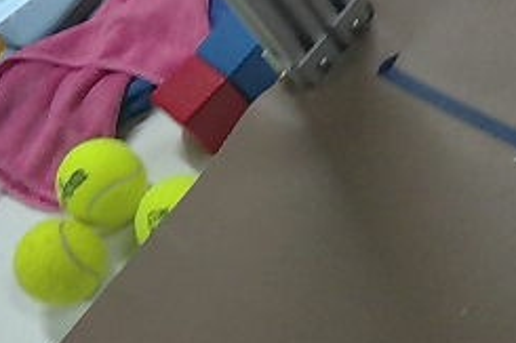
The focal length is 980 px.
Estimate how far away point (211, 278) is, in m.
0.556
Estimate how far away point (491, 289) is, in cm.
48.3
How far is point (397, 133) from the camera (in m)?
0.557
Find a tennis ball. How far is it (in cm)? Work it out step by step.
Pixel: (102, 175)
Edge pixels: (81, 220), (120, 141)
Apparent size = sqrt((120 - 81)^2 + (220 - 141)^2) = 88 px
Actual size: about 6.6 cm
Distance = focal length * actual size / apparent size = 980 * 6.6 / 88 = 73.5 cm
